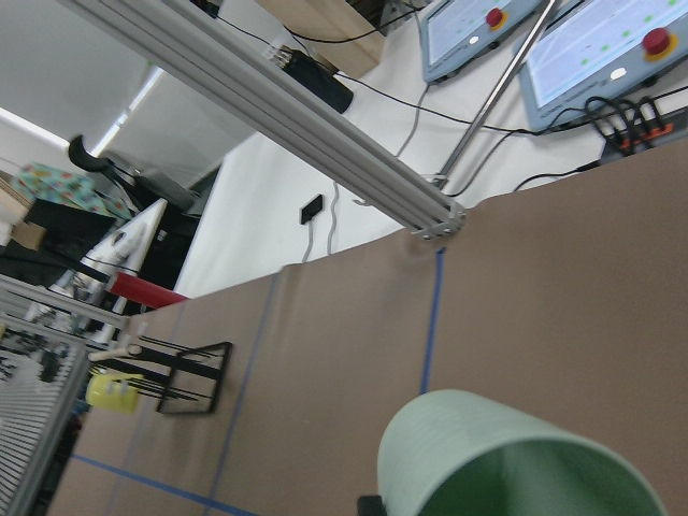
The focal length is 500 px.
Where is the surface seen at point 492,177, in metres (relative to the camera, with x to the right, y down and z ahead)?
(0.230, -0.121, 0.768)

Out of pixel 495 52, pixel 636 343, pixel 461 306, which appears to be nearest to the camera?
pixel 636 343

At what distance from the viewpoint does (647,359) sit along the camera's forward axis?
402 mm

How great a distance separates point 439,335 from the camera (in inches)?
22.67

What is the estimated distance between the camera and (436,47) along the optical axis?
997 mm

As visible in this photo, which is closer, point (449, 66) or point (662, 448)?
point (662, 448)

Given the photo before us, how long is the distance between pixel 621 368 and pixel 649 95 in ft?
1.205

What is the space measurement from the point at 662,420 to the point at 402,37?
1.051 metres

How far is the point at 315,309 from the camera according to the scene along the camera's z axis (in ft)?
2.593

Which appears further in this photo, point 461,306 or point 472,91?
point 472,91

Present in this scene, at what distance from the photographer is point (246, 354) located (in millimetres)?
894

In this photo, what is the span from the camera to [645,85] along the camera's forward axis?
606mm

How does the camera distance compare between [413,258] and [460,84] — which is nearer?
[413,258]

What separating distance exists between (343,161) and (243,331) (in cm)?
51.0

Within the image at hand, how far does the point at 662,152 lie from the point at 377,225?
1.770 feet

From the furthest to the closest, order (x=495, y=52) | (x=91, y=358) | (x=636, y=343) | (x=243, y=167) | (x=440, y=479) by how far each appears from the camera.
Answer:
1. (x=243, y=167)
2. (x=91, y=358)
3. (x=495, y=52)
4. (x=636, y=343)
5. (x=440, y=479)

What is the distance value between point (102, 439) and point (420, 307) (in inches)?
40.40

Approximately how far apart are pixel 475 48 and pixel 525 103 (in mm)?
215

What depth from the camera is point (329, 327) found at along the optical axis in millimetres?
743

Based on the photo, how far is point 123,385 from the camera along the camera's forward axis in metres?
0.932

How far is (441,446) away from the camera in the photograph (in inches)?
6.06

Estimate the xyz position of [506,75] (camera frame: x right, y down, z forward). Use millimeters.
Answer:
(251, -279, 767)

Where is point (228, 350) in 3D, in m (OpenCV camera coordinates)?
(-0.221, 0.181, 0.945)
